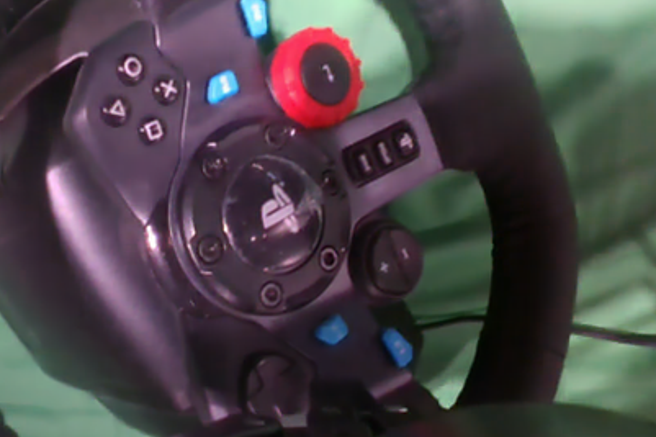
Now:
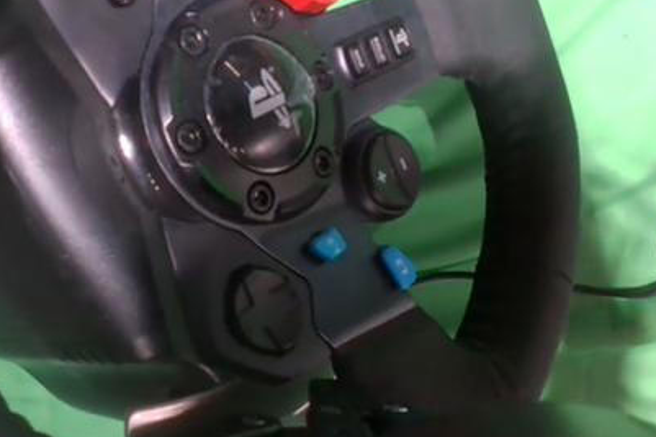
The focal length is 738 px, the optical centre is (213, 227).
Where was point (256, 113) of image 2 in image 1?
[267, 224]
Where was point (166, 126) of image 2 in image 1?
[189, 241]
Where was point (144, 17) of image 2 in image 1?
[172, 150]
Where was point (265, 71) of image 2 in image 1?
[277, 186]
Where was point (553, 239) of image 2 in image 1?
[547, 318]
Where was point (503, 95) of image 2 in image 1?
[504, 186]
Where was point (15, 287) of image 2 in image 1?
[76, 341]
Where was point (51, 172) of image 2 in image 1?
[102, 258]
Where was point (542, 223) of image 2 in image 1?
[537, 302]
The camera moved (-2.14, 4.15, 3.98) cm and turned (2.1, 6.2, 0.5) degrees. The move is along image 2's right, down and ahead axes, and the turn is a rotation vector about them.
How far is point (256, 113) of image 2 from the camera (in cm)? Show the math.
In image 1: (267, 224)
Lens distortion: small
Without the rotation = (267, 224) rotated by (-2.1, -6.2, -0.5) degrees = (187, 251)
Parallax in y = 251 - 113 = 138 px
Pixels from centre = 251 - 227 = 24 px
Depth = (focal length * move down - pixels from centre * move ahead) / parallax = (738 * 4.15 - 24 * 3.98) / 138 = (3062.7 - 95.52) / 138 = 2967.18 / 138 = 21.5 cm
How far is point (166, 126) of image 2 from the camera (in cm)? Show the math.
In image 1: (189, 241)
Lens distortion: small
Without the rotation = (189, 241) rotated by (-2.1, -6.2, -0.5) degrees = (109, 269)
Parallax in y = 269 - 126 = 143 px
Pixels from centre = 269 - 227 = 42 px
Depth = (focal length * move down - pixels from centre * move ahead) / parallax = (738 * 4.15 - 42 * 3.98) / 143 = (3062.7 - 167.16) / 143 = 2895.54 / 143 = 20.2 cm
